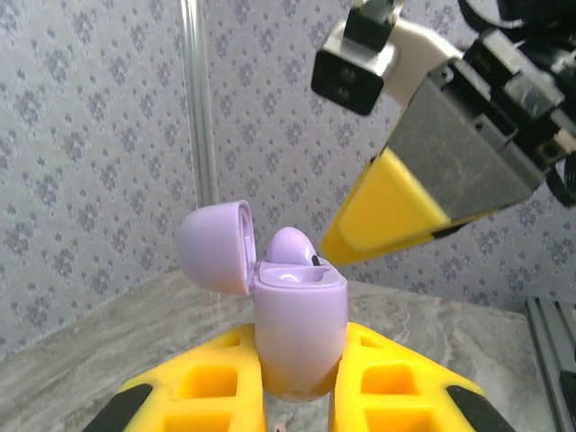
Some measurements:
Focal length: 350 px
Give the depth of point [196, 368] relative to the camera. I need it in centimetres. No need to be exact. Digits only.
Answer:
7
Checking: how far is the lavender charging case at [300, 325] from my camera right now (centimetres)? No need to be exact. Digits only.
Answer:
7
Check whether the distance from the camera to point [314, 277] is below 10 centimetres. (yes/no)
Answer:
yes
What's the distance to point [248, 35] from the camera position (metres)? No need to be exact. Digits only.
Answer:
0.77
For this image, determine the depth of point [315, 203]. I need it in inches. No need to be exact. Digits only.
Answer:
32
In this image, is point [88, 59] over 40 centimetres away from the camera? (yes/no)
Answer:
yes
